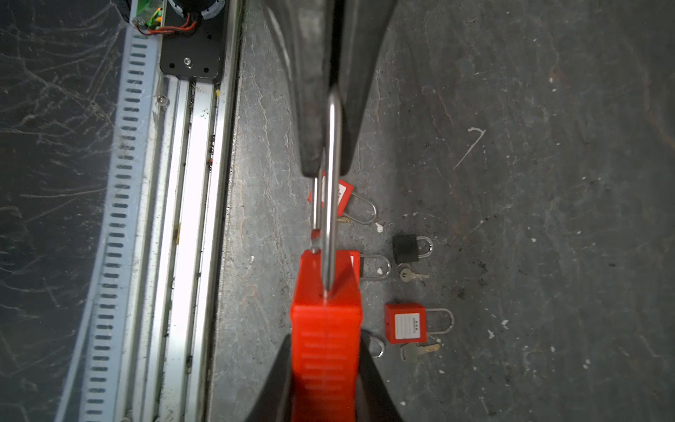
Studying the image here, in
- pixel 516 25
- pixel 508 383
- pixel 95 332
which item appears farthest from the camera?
pixel 516 25

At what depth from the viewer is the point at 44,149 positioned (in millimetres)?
275

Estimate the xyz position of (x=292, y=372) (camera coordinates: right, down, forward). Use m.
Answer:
(-0.009, 0.046, 0.072)

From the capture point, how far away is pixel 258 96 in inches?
11.92

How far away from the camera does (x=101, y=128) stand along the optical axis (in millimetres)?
281

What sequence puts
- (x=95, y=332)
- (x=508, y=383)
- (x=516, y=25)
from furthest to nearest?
1. (x=516, y=25)
2. (x=508, y=383)
3. (x=95, y=332)

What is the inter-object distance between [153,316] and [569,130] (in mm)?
594

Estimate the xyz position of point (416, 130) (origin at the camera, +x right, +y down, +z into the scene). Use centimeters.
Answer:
(12.5, -10.1, 31.8)

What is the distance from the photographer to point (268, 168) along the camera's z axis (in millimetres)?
299

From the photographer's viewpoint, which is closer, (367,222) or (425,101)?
(367,222)

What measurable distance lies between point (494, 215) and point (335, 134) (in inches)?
13.64

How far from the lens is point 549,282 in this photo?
1.058ft

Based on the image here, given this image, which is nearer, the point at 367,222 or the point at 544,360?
the point at 367,222

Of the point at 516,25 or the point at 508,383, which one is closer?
the point at 508,383

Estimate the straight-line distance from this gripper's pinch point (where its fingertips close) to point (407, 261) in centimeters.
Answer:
23.0

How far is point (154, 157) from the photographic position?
285 mm

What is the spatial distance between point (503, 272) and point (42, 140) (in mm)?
590

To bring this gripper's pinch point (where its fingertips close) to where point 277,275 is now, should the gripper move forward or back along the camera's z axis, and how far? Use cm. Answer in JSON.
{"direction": "forward", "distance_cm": 19.9}

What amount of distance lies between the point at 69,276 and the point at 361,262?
340mm

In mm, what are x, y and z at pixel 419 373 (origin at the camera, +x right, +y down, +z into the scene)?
(124, 194, 302)

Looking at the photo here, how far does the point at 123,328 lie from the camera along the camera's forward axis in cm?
27.3

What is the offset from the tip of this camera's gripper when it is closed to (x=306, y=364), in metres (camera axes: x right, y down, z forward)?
(-0.004, -0.008, -0.025)

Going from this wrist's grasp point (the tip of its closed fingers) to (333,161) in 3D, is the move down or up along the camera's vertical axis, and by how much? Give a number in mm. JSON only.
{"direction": "up", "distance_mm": 63}

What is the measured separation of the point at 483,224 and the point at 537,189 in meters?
0.092

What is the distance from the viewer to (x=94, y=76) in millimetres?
284

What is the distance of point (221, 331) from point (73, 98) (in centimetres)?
31.4

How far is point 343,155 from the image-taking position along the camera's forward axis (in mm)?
69
